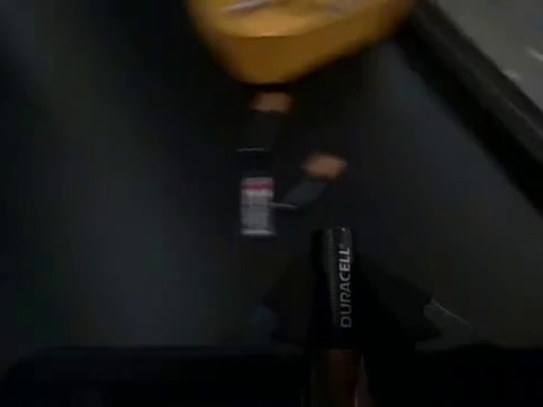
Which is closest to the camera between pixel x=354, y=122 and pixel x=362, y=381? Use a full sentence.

Looking at pixel x=354, y=122 and pixel x=362, y=381, what sits nearer the lens is pixel x=362, y=381.

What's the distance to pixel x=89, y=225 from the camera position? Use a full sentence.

From where the picture was taken, pixel x=89, y=225 is about 23.8 centimetres away.

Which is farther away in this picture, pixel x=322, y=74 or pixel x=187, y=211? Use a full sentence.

Given pixel x=322, y=74 and pixel x=187, y=211, the farther one from the lens is pixel x=322, y=74.

